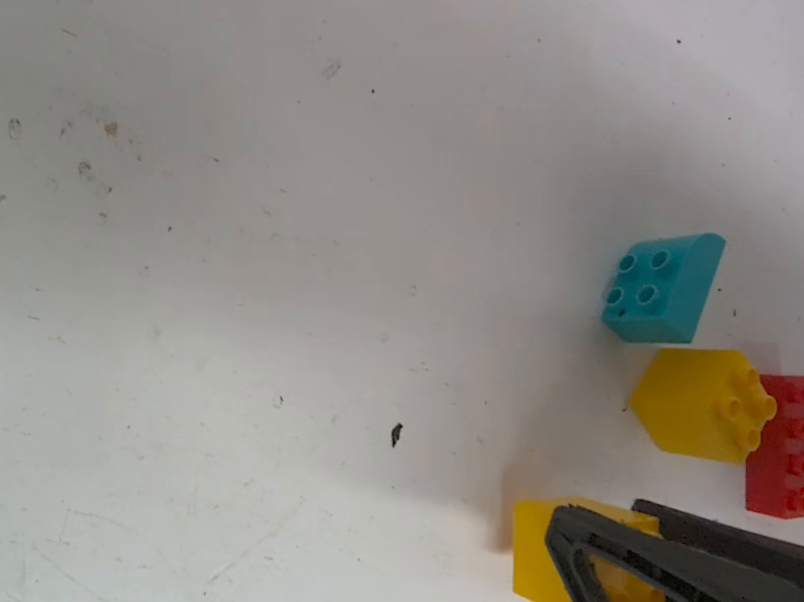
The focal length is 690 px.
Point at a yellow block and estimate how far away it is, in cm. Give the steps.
Location: (703, 406)
Edge pixels: (692, 456), (712, 351)
Span in pixels = sqrt((712 - 692)^2 + (456 - 351)^2) = 107 px
Real span ≈ 4.4 cm
Distance = focal length * real span / span in pixels = 690 * 4.4 / 107 = 28.4 cm
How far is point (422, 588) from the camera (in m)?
0.26
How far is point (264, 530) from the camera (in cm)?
23.1
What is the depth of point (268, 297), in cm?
23.5
